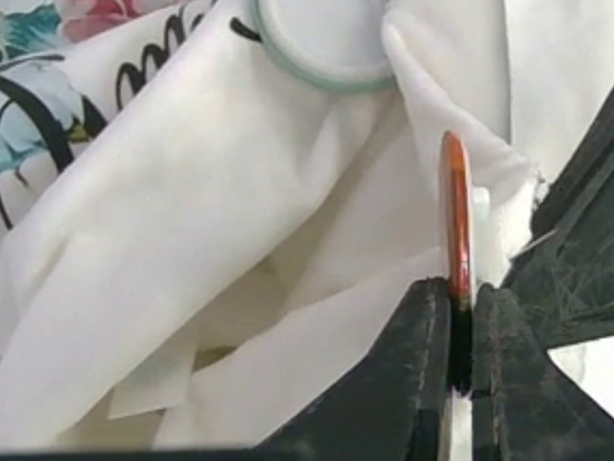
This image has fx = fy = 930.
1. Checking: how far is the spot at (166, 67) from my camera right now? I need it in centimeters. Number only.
20.1
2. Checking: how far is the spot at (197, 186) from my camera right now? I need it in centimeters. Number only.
19.8
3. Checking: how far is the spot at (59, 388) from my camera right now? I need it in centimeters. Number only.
19.0
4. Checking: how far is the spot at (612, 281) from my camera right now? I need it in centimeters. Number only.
16.0
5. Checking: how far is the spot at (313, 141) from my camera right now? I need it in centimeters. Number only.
19.6
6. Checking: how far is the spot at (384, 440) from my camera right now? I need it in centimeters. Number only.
8.6
